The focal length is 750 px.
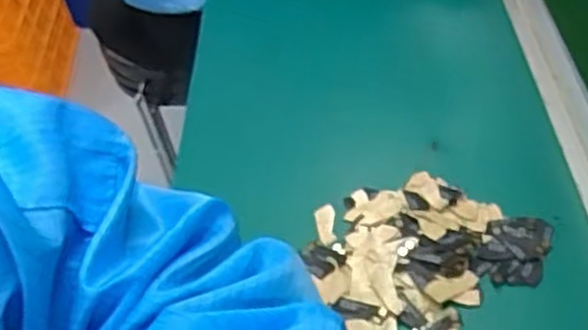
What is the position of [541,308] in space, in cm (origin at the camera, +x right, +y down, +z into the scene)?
(15.5, 9.0, 45.8)

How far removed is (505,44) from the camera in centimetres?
66.2

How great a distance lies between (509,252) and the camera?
0.49 metres

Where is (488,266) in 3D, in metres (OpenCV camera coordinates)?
(0.128, 0.067, 0.485)

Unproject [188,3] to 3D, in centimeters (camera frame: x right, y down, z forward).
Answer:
(-13.3, -21.4, 102.4)

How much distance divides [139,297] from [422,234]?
0.777ft

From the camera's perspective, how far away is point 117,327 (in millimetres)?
324

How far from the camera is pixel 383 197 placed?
0.55 m

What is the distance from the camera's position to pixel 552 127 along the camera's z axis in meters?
0.58

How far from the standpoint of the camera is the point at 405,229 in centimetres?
52.0

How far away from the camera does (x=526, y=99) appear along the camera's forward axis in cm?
61.6

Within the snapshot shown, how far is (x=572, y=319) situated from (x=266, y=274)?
0.21m

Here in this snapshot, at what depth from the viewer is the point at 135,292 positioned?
1.076ft

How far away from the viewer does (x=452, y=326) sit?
460 mm
